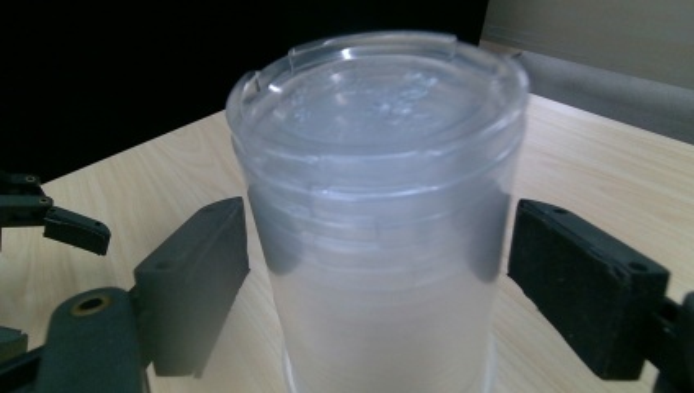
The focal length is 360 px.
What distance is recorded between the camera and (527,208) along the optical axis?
0.10 meters

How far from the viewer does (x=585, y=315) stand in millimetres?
75

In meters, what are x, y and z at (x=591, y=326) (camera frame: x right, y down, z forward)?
(0.052, 0.027, 0.074)

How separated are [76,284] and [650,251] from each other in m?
0.43

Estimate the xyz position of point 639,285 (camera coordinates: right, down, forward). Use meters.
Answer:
(0.054, 0.016, 0.065)

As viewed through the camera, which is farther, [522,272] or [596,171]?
[596,171]

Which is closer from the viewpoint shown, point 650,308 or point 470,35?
point 650,308

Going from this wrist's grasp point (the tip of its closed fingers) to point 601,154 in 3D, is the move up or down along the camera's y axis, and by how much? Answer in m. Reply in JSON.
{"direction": "up", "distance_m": 0.048}

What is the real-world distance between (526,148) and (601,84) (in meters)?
1.67

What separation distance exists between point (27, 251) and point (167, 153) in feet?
0.54

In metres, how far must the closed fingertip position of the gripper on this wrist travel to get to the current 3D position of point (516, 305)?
0.17

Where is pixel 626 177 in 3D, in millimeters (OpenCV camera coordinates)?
(241, -17, 303)

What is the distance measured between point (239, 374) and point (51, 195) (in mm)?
319

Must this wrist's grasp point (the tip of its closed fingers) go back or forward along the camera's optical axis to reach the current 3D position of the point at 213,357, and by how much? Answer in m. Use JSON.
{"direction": "forward", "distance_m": 0.112}

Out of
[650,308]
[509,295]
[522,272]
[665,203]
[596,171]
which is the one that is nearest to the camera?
[650,308]

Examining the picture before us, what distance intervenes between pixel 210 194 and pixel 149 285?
0.30 m

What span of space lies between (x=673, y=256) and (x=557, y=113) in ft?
0.65

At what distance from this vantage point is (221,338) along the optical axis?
0.765 ft

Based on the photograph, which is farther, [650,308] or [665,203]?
[665,203]

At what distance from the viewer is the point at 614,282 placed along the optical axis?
6.8 cm

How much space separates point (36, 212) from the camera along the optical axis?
0.22 m

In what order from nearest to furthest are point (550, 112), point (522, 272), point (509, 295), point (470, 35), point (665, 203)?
point (522, 272), point (509, 295), point (665, 203), point (550, 112), point (470, 35)

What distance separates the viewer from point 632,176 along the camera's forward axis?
304 millimetres

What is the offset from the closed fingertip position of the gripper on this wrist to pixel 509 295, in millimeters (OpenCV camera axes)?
(99, 57, 121)

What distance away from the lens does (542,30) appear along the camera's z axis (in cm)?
144.8

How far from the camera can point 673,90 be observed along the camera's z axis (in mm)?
1347

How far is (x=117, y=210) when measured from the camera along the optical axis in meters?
0.35
